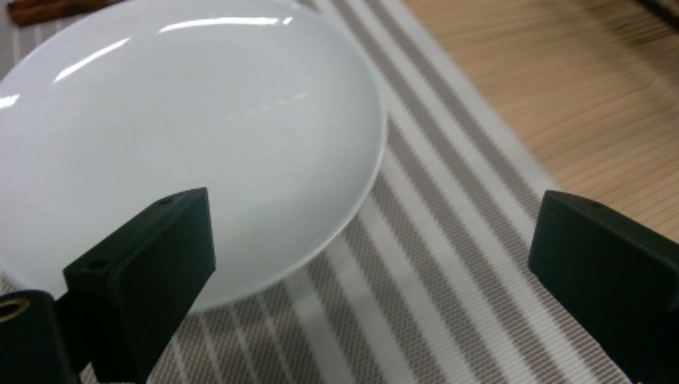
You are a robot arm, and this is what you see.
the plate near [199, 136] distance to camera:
189 millimetres.
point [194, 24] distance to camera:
220 millimetres.
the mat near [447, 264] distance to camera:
163 millimetres.
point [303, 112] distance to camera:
198 millimetres.
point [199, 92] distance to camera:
203 millimetres.
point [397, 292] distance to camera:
156 millimetres.
